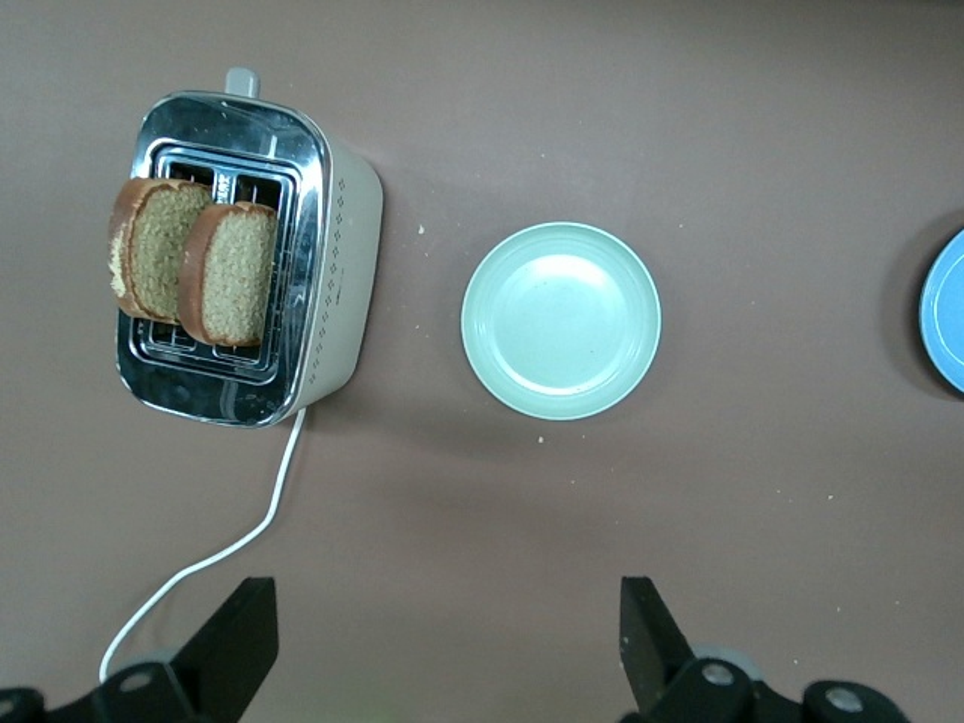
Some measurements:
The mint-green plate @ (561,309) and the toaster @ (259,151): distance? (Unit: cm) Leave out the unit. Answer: 31.5
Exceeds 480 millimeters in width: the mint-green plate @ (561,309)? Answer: No.
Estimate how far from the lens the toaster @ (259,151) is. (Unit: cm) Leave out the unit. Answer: 42.4
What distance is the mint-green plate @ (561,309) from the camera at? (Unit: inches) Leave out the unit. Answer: 23.6
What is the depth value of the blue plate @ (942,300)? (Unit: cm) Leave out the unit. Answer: 57.2
